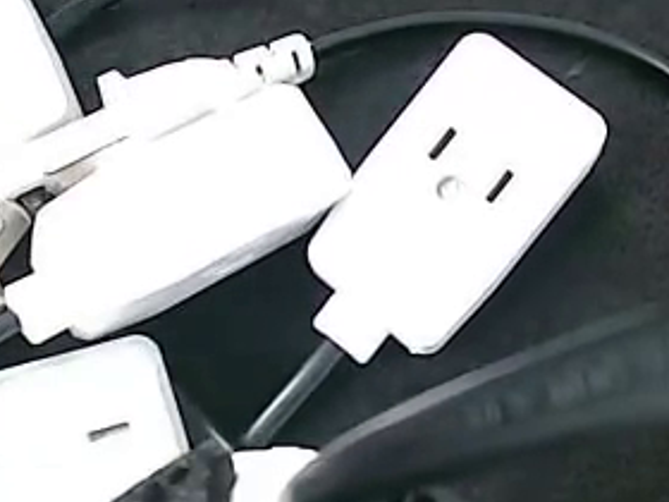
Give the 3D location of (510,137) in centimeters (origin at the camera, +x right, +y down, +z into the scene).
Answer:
(2.9, -1.8, 17.9)

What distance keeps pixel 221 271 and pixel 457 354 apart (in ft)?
0.15

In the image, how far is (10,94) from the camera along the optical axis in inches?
7.40

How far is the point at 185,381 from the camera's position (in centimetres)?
19.3

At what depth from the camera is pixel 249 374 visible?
0.19 m

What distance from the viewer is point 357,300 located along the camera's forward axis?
179 mm

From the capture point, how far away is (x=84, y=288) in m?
0.17

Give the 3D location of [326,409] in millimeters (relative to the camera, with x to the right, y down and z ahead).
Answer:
(-1, 28, 190)

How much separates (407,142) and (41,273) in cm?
6.2

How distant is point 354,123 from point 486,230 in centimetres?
4.1

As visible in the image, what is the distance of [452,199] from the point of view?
0.18 metres

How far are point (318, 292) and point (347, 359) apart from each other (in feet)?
0.04

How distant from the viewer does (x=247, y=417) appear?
19.0 centimetres

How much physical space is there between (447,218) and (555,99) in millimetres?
26

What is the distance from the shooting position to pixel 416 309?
17.6 cm

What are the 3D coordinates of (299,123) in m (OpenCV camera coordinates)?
(-0.005, -0.020, 0.174)

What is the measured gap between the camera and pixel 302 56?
7.78 inches
